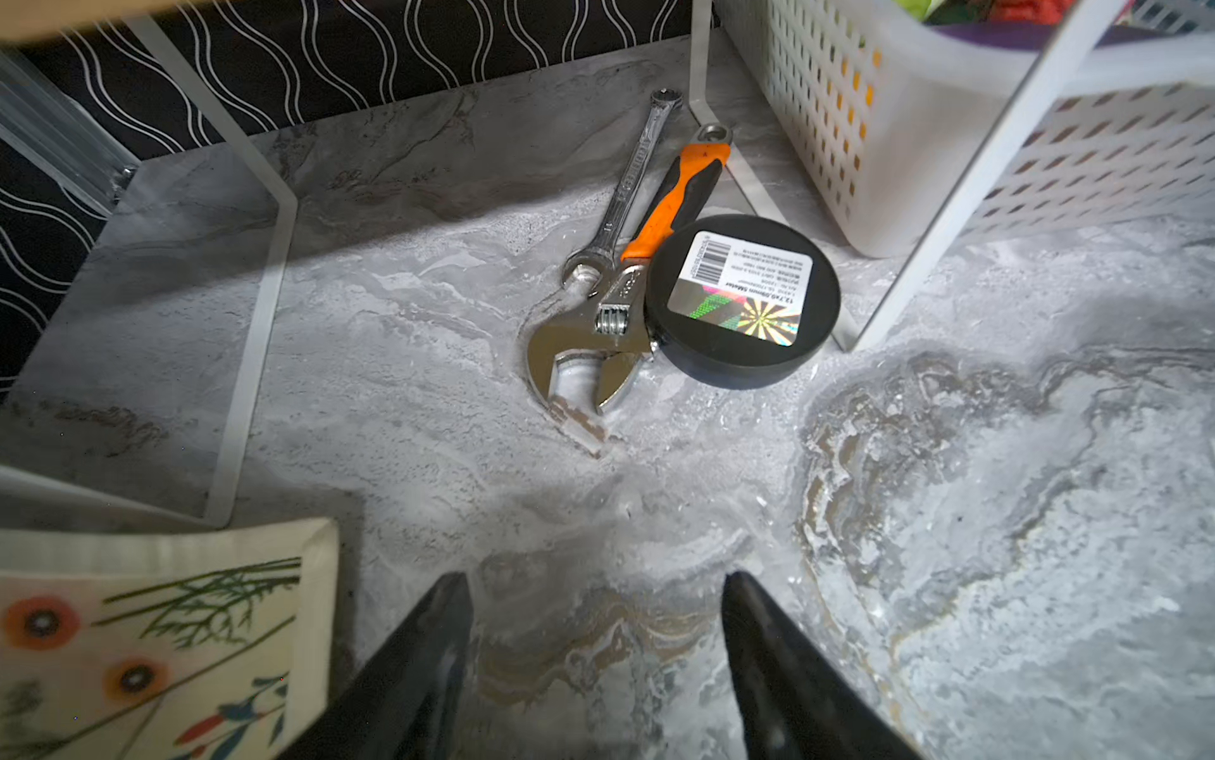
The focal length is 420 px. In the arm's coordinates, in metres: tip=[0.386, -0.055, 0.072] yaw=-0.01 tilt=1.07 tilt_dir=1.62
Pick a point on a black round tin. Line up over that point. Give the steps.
Black round tin: pixel (742, 309)
Where the gripper would land: (613, 625)
Error right in the image ~ 0.061 m
Error up in the image ~ 0.107 m
Image right, in the arm's axes = (cos(yaw), sin(yaw)) = (cos(-0.01), sin(-0.01)) = (1.000, -0.010)
Image up, in the arm's axes = (-sin(yaw), cos(yaw)) = (0.010, 1.000)
Move = error right * image right + error up * image up = 0.061 * (1.000, -0.010) + 0.107 * (0.010, 1.000) = (0.062, 0.106) m
New position = tip + move = (0.386, -0.055) + (0.062, 0.106) = (0.448, 0.051) m
Distance to move = sqrt(0.062**2 + 0.106**2) = 0.123 m
Lined up before moving (within 0.02 m)? 0.123 >= 0.02, so no
